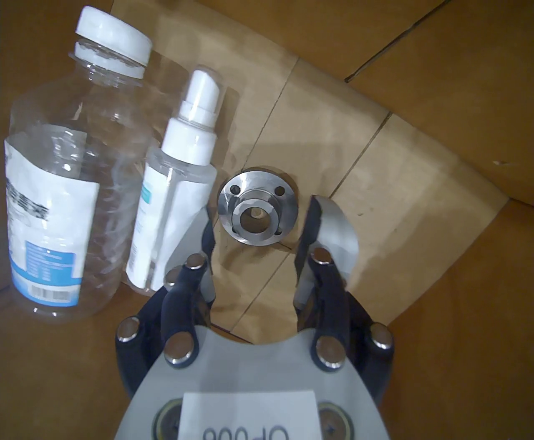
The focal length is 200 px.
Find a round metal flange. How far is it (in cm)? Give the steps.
Position in the image: (256, 205)
Opposite edges: (217, 208), (297, 208)
Size in pixels = 297 − 217 = 80 px
Physical size ≈ 5.2 cm
Depth = focal length × physical size ÷ size in pixels = 200 × 5.2 ÷ 80 = 13.0 cm
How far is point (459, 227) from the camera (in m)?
0.13
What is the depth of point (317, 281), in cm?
7.7
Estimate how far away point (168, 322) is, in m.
0.07
